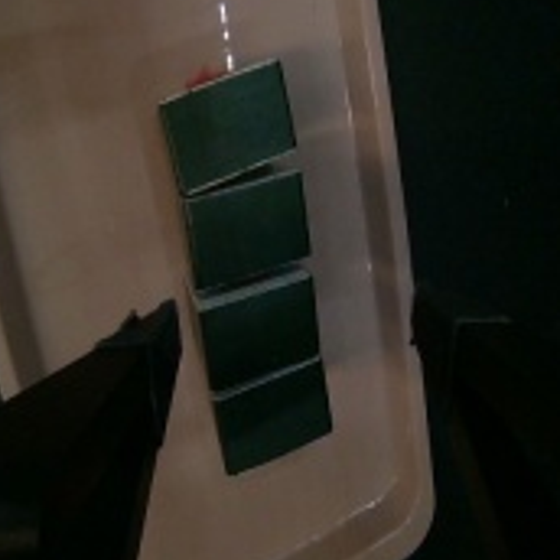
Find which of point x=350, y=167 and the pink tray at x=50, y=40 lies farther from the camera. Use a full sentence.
Between point x=350, y=167 and the pink tray at x=50, y=40, the one lying at greater depth is point x=350, y=167.
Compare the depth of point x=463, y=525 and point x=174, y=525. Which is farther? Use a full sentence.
Of point x=463, y=525 and point x=174, y=525, the more distant from the viewpoint is point x=463, y=525.
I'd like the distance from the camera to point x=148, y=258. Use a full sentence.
The distance from the camera to point x=148, y=258 comes out to 18.6 cm.
